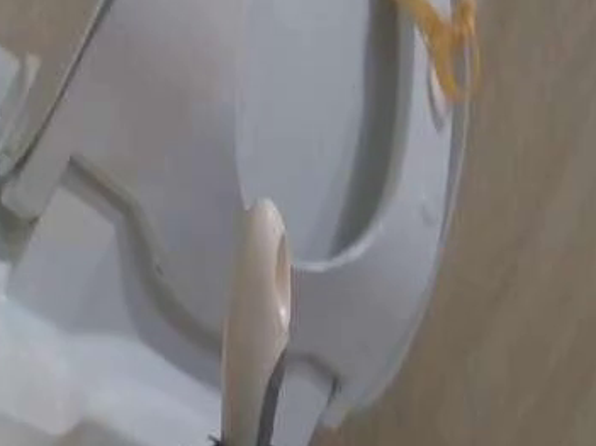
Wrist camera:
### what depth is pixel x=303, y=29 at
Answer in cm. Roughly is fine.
51 cm

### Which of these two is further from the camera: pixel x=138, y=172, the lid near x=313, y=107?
the lid near x=313, y=107

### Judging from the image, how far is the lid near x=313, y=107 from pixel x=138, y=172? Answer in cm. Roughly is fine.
20 cm

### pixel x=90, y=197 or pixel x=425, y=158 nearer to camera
pixel x=90, y=197

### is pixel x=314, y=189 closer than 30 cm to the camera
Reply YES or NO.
NO

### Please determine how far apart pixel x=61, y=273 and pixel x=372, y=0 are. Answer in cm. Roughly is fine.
35 cm

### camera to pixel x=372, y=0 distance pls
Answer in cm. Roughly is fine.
56 cm

